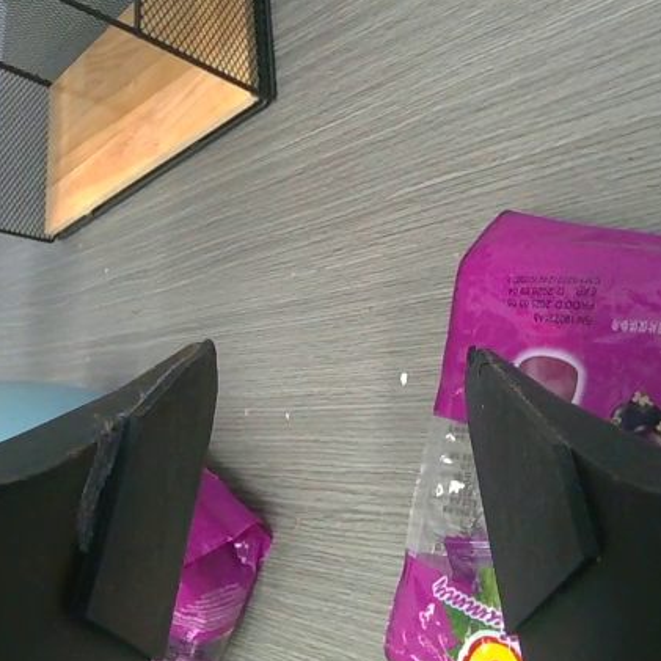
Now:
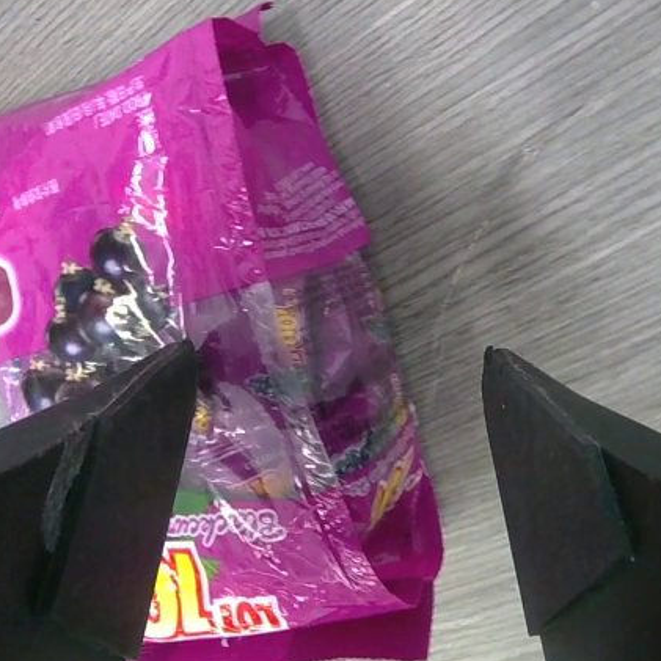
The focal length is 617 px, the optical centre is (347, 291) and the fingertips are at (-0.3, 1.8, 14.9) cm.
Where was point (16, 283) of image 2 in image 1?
[582, 388]
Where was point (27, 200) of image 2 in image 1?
[628, 327]
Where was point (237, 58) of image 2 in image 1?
out of view
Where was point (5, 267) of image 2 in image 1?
[578, 370]
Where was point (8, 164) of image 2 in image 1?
[617, 288]
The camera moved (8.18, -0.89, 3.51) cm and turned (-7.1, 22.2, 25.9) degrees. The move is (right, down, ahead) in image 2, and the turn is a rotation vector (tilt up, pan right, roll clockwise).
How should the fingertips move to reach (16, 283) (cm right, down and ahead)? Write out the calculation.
Same point in image 1: (582, 388)
Lens distortion: small
Without the rotation = (582, 388) rotated by (7.1, -22.2, -25.9) degrees = (340, 256)
Parallax in x = 340 - 16 = 324 px
Pixels from centre = 340 - 347 = -7 px
Depth = (focal length · move right - pixels from centre · move ahead) / parallax = (617 · 8.18 - (-7) · 3.51) / 324 = (5047.06 - (-24.57)) / 324 = 5071.63 / 324 = 15.7 cm
Right of the camera = (x - centre x) · depth / focal length = (16 - 347) · 15.7 / 617 = -8.4 cm
Down from the camera = (y - centre y) · depth / focal length = (283 - 291) · 15.7 / 617 = -0.2 cm
Offset = (right, down, depth) - fingertips = (-8.4, -0.2, 15.7) - (-0.3, 1.8, 14.9) = (-8.1, -2.0, 0.8) cm
Between the fingers? no
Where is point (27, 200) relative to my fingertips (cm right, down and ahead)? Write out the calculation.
Same point in image 1: (628, 327)
Lens distortion: small
Without the rotation = (628, 327) rotated by (7.1, -22.2, -25.9) degrees = (352, 187)
Parallax in x = 352 - 27 = 325 px
Pixels from centre = 352 - 347 = 5 px
Depth = (focal length · move right - pixels from centre · move ahead) / parallax = (617 · 8.18 - 5 · 3.51) / 325 = (5047.06 - 17.55) / 325 = 5029.51 / 325 = 15.5 cm
Right of the camera = (x - centre x) · depth / focal length = (27 - 347) · 15.5 / 617 = -8.0 cm
Down from the camera = (y - centre y) · depth / focal length = (200 - 291) · 15.5 / 617 = -2.3 cm
Offset = (right, down, depth) - fingertips = (-8.0, -2.3, 15.5) - (-0.3, 1.8, 14.9) = (-7.7, -4.1, 0.6) cm
Between the fingers? no
